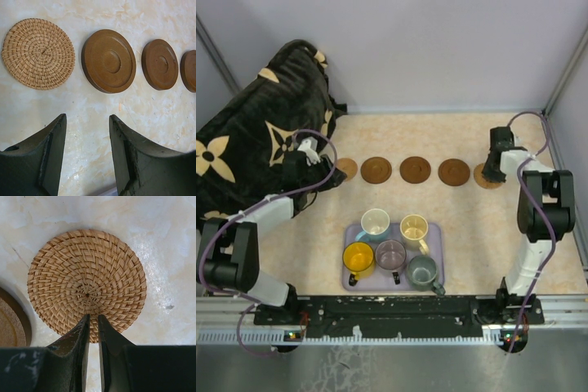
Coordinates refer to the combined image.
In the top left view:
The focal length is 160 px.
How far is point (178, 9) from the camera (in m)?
0.402
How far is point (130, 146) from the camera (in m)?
0.077
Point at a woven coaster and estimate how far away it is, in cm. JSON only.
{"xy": [38, 53], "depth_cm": 21.3}
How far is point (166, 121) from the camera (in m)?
0.344
